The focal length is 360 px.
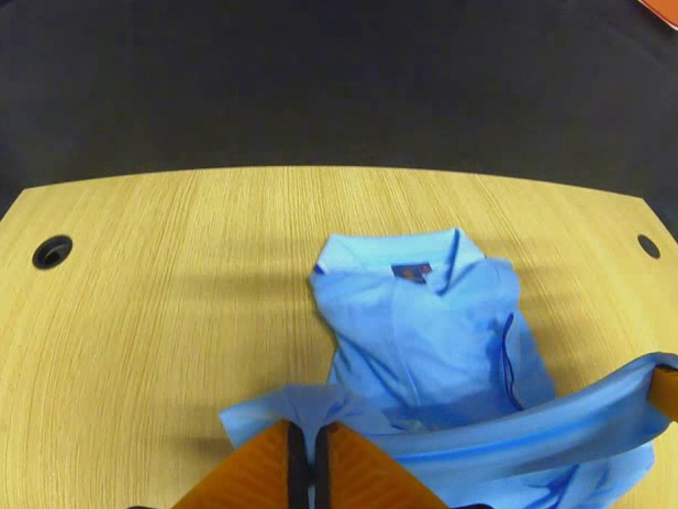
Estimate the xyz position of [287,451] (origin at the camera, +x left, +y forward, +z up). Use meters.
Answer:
(0.017, 0.106, -0.079)

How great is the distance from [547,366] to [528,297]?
8.8 cm

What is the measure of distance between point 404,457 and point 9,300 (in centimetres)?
41.5

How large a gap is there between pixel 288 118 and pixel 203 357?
283 millimetres

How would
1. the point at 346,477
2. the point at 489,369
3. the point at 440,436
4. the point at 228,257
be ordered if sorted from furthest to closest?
the point at 228,257
the point at 489,369
the point at 440,436
the point at 346,477

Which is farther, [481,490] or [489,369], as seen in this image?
[489,369]

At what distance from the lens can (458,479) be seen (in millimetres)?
151

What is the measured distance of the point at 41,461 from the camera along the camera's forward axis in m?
0.15

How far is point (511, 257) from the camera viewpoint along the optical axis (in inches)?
14.64

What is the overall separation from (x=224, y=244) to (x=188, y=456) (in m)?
0.23

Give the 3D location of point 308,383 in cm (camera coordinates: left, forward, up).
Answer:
(2.2, 24.8, -11.0)

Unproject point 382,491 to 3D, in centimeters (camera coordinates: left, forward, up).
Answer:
(-1.5, 8.2, -8.0)

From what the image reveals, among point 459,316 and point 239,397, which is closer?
point 239,397

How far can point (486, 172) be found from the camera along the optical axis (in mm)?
467

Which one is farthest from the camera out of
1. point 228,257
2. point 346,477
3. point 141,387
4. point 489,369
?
point 228,257

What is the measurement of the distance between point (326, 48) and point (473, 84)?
0.17 m

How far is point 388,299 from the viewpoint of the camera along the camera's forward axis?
28.8cm

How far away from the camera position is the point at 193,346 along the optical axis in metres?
0.26

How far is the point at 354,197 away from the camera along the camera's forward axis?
1.348 feet

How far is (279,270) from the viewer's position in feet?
1.06

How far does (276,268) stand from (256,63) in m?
0.23

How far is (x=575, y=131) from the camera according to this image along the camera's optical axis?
39.0 centimetres
